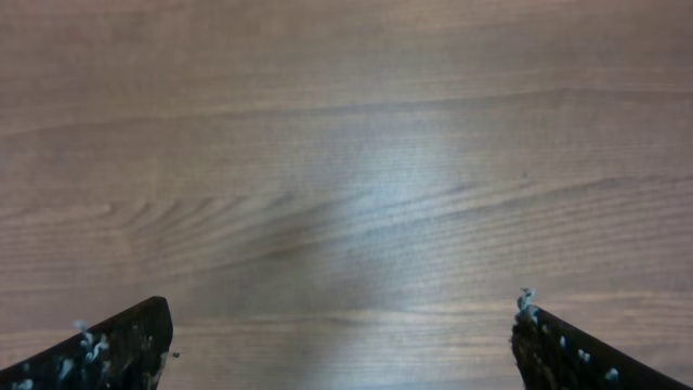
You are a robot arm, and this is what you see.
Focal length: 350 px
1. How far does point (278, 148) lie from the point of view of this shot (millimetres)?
368 millimetres.
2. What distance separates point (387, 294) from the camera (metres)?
0.354 metres.
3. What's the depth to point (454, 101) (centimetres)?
37.8 centimetres.
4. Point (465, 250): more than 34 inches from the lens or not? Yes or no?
No.
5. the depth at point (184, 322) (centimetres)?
34.7 centimetres.
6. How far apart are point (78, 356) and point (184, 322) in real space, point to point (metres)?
0.321 metres.
